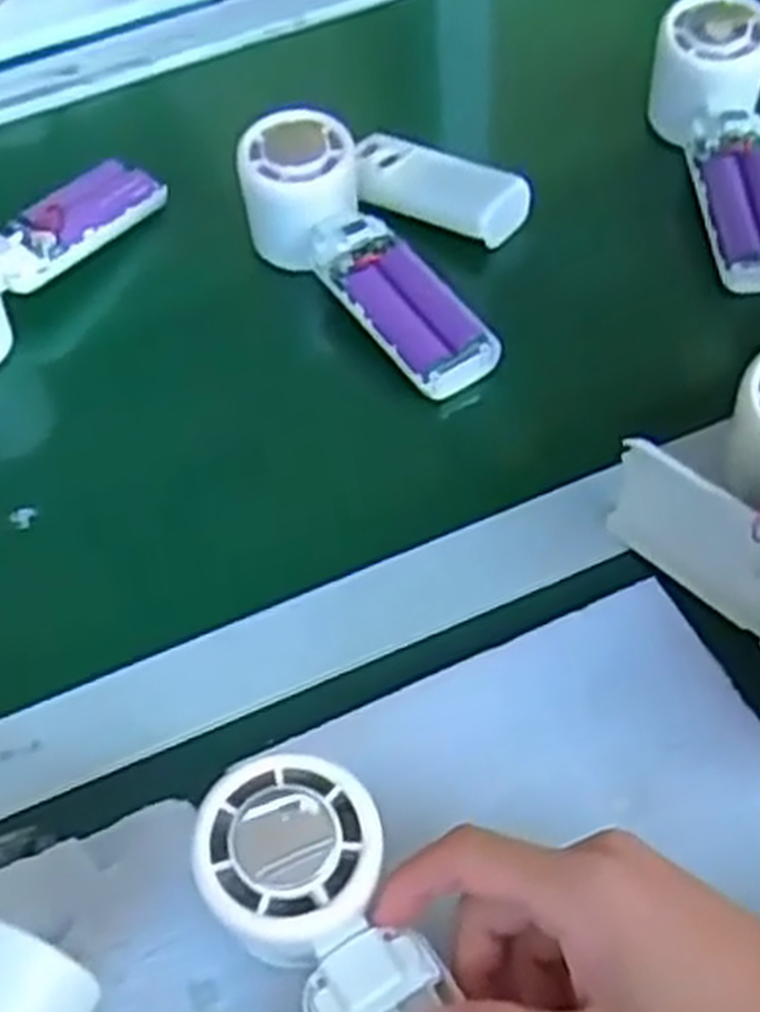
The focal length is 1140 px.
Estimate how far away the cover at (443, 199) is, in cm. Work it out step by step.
Edges: (356, 163), (528, 218)
Physical size ≈ 9.3 cm
Size in pixels = sqrt((528 - 356)^2 + (218 - 163)^2) = 181 px
Depth = focal length * physical size / size in pixels = 1140 * 9.3 / 181 = 58.6 cm
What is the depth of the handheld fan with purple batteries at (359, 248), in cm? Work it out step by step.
Edges: (256, 121), (454, 396)
Physical size ≈ 16.3 cm
Size in pixels = sqrt((454 - 256)^2 + (396 - 121)^2) = 339 px
Depth = focal length * physical size / size in pixels = 1140 * 16.3 / 339 = 54.8 cm
